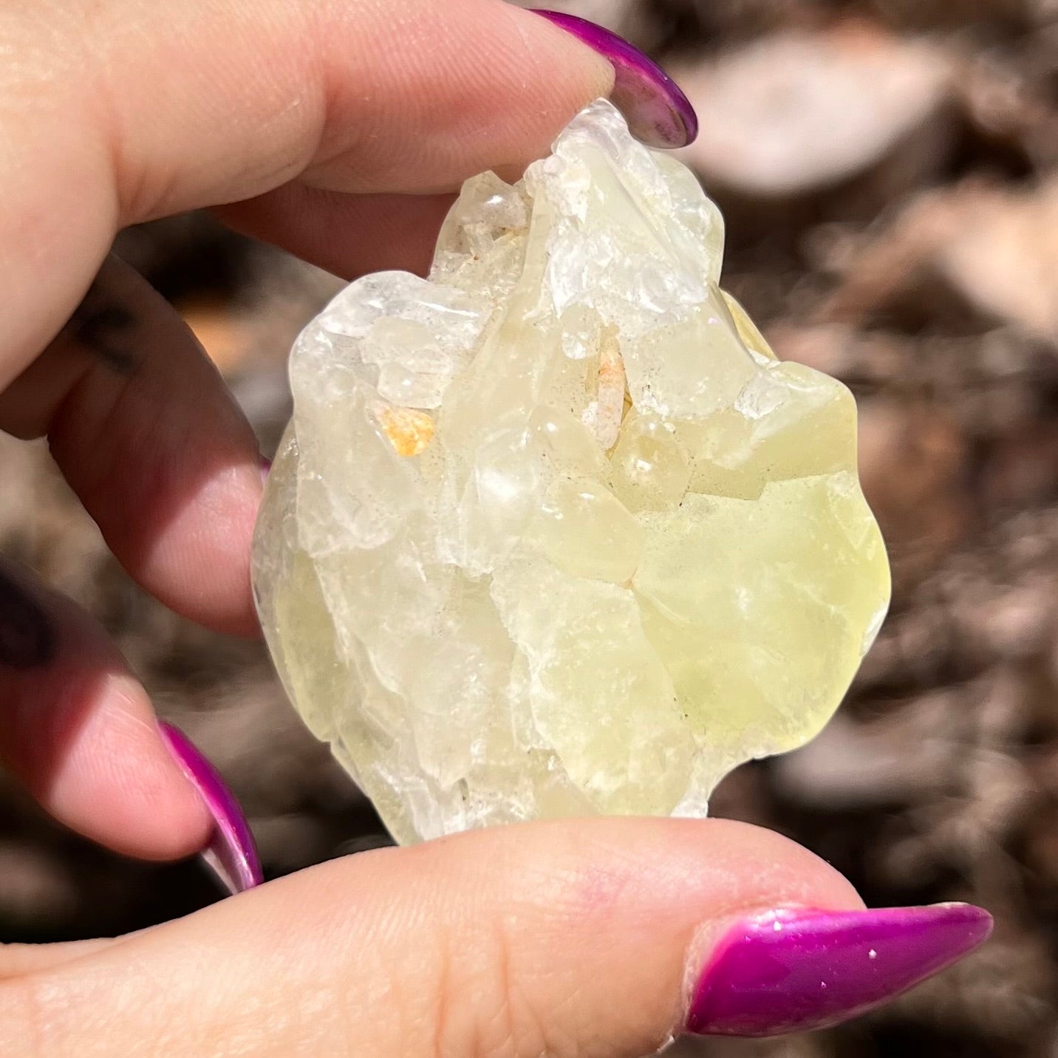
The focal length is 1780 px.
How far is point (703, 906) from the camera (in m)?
0.126
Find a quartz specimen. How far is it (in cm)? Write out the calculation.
Position in the image: (561, 509)
Edges: (529, 816), (603, 102)
Apparent size = √((603 - 529)² + (816 - 102)²) = 718 px
Physical size ≈ 5.7 cm
Depth = focal length × physical size / apparent size = 1780 × 5.7 / 718 = 14.1 cm
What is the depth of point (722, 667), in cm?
14.2
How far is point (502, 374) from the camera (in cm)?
14.1
